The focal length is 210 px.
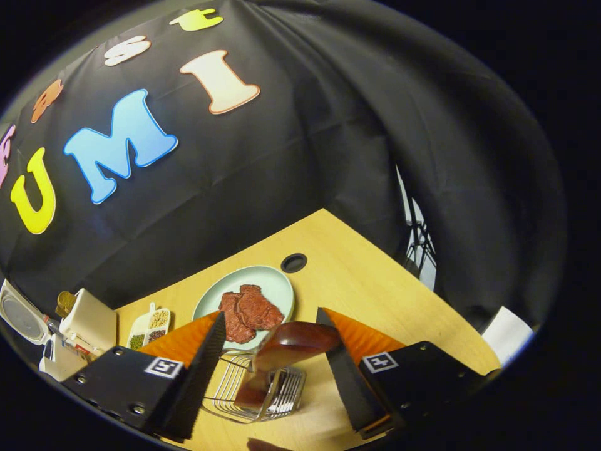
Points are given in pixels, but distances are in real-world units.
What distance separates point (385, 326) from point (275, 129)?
576 mm

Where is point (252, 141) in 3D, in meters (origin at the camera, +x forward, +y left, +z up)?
(0.509, 0.125, 0.268)

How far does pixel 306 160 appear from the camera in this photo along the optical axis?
577 millimetres

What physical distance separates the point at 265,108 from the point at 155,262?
641 mm

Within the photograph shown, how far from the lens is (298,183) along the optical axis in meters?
0.601

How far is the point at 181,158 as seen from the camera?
0.459m

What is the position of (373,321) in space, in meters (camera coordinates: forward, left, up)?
(0.237, -0.107, -0.146)

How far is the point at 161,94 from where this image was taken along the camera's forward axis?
35.2cm

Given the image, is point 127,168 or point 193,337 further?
point 127,168

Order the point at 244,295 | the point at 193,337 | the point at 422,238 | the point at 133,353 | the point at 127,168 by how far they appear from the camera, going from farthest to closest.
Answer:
the point at 422,238
the point at 127,168
the point at 244,295
the point at 193,337
the point at 133,353

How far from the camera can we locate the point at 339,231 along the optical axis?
1.434ft

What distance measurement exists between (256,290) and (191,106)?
0.565 meters

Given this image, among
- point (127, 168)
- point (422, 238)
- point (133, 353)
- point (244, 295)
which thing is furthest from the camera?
point (422, 238)

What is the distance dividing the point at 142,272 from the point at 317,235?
1.895 ft

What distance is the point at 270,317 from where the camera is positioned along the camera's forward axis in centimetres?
27.1

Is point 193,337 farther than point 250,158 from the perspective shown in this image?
No

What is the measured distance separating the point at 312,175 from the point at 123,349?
618 mm

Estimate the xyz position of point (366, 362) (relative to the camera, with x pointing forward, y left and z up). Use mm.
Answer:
(69, -35, -71)

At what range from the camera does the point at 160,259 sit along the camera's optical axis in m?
0.520

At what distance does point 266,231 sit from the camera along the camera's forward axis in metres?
0.626

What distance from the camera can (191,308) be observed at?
36.1 cm

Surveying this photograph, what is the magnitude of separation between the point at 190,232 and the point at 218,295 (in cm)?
28.2
